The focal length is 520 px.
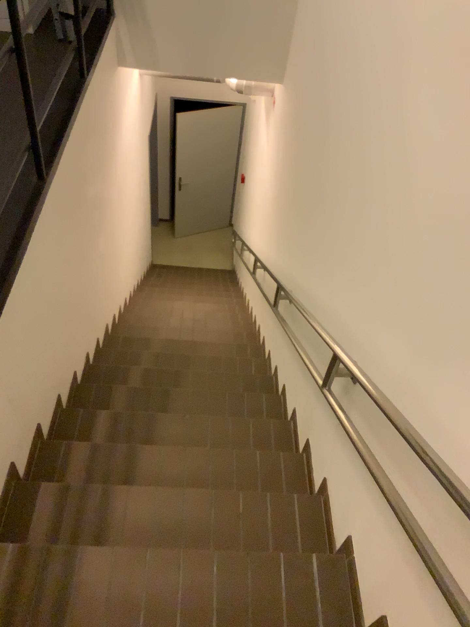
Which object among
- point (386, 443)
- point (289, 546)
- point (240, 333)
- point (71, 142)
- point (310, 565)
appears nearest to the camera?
point (386, 443)

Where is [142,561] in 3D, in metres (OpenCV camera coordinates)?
(-0.28, 0.78, 1.61)

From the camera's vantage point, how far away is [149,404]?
9.11 ft

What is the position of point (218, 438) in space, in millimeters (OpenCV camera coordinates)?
(-77, 625, 2492)

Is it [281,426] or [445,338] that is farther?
[281,426]

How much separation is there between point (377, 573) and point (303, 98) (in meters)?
2.48

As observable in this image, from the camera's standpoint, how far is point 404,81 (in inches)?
57.9

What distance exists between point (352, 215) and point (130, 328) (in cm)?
253

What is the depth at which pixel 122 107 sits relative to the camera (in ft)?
13.5

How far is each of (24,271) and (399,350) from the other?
1340mm

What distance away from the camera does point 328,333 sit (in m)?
2.15

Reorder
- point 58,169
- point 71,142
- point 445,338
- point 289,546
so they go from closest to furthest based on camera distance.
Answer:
point 445,338 → point 289,546 → point 58,169 → point 71,142

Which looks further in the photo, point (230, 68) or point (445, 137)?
point (230, 68)

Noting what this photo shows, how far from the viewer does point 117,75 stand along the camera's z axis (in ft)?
12.5

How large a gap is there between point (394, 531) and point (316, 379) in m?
0.91

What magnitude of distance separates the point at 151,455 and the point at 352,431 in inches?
39.8

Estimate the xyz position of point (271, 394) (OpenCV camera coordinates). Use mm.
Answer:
(219, 507, 3043)

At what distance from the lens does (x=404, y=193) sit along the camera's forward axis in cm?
144

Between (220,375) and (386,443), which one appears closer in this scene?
(386,443)

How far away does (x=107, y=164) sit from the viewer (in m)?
3.46

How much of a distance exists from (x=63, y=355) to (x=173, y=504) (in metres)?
0.99

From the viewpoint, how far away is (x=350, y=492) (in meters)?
1.72

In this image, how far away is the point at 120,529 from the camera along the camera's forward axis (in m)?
1.81
